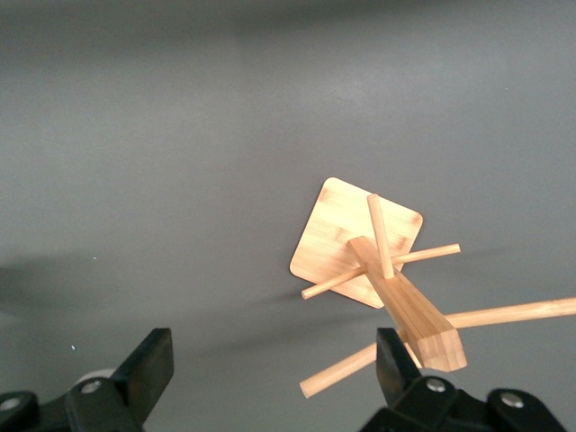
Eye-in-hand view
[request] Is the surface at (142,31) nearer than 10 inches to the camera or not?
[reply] No
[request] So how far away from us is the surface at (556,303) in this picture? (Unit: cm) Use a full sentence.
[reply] The surface at (556,303) appears at a camera distance of 20.7 centimeters.
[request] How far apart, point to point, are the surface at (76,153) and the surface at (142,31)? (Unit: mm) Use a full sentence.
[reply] From the surface at (76,153) to the surface at (142,31) it is 214 millimeters.
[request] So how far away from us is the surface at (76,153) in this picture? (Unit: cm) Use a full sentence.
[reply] From the lens, the surface at (76,153) is about 54.0 centimeters away.
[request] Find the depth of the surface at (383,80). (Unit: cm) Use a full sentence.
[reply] The depth of the surface at (383,80) is 51.6 centimeters.
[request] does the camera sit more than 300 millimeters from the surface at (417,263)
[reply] Yes
